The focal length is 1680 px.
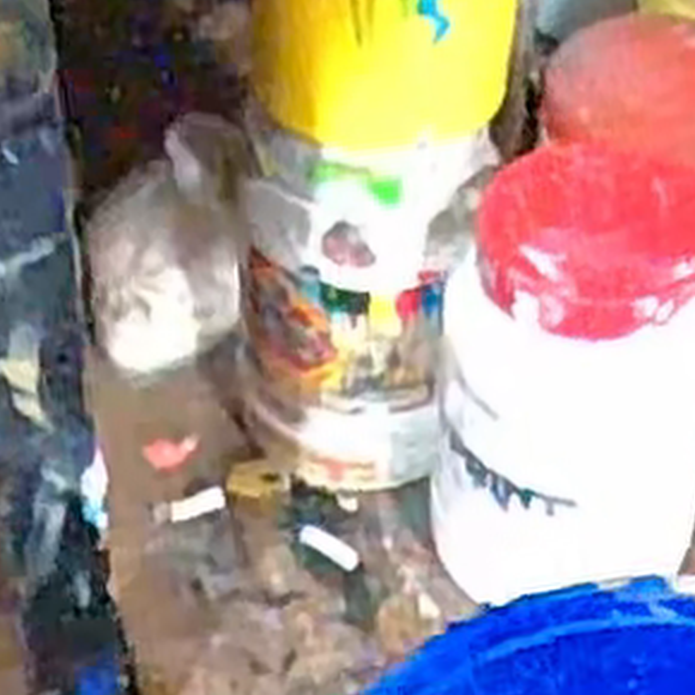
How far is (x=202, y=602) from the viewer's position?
623 millimetres

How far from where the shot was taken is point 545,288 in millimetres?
518

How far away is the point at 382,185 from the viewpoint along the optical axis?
0.57 m

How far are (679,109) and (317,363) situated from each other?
164 mm

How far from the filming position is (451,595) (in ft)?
2.07

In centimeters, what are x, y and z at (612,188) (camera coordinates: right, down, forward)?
(9.0, -5.4, 56.5)

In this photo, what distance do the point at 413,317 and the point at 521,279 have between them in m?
0.09

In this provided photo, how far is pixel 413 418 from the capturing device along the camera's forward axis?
63.1cm

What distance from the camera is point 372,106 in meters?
0.55

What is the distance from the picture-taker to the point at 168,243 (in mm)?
687

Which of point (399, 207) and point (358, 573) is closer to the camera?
point (399, 207)

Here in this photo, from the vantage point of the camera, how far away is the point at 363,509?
663 mm

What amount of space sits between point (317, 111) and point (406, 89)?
0.03m

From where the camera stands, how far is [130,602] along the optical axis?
626mm

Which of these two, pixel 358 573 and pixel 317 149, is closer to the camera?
pixel 317 149

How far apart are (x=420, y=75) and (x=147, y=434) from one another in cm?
21.4

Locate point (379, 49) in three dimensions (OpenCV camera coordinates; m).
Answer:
(0.010, -0.094, 0.529)

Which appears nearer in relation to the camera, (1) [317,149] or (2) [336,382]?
(1) [317,149]

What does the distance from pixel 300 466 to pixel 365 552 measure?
45 millimetres

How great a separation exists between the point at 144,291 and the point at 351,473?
0.12 metres

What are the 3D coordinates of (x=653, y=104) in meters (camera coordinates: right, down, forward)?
(0.114, -0.090, 0.619)
